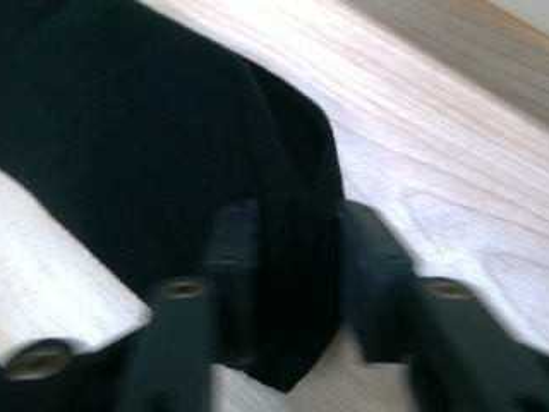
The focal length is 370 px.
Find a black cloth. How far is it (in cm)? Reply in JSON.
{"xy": [146, 131], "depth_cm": 12.8}
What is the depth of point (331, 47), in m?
0.129
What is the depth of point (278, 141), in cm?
11.1
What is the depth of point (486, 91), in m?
0.116
